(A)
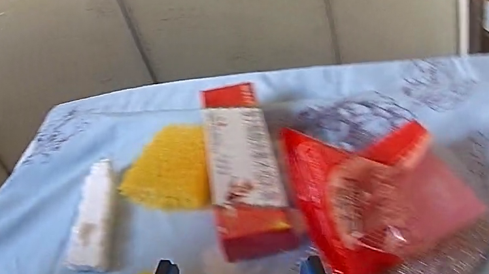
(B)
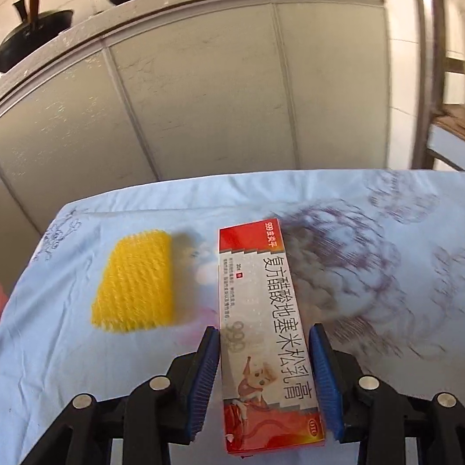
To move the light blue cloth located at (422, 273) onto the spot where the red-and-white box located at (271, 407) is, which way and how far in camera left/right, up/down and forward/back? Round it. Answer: 0.10 m to the left / 0.05 m down / 0.06 m back
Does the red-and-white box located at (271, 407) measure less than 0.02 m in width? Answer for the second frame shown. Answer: No
